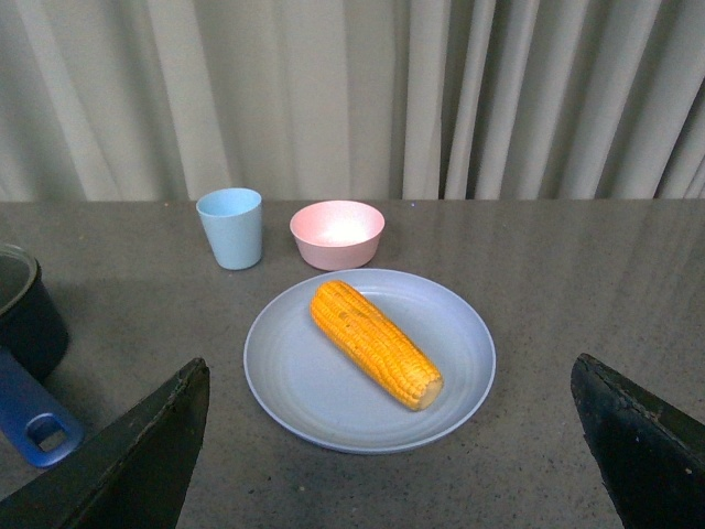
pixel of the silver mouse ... silver mouse not visible
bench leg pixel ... no bench leg in view
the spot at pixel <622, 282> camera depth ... 52.0 centimeters
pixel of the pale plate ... <289, 380>
